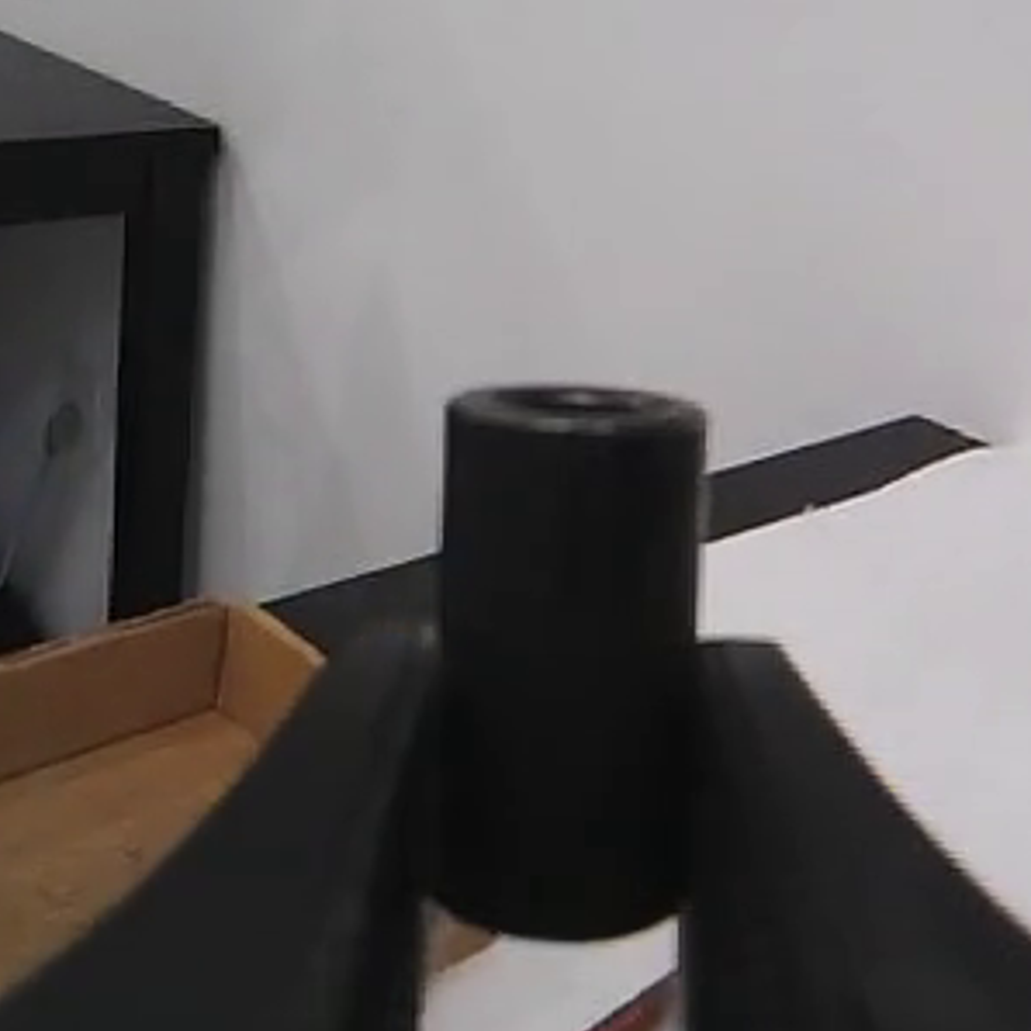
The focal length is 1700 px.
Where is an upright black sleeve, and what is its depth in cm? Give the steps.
Position in the image: (569, 586)
Edge pixels: (560, 940), (577, 386)
Size in the image = √((577 − 560)² + (940 − 386)²) = 554 px
Physical size ≈ 3.5 cm
Depth = focal length × physical size ÷ size in the image = 1700 × 3.5 ÷ 554 = 10.7 cm
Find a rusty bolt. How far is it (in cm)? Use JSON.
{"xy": [621, 1029], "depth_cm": 45.7}
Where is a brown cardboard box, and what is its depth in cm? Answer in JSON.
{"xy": [8, 714], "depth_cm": 54.2}
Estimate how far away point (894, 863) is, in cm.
8.6
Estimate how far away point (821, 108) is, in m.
0.97
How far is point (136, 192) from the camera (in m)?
1.45
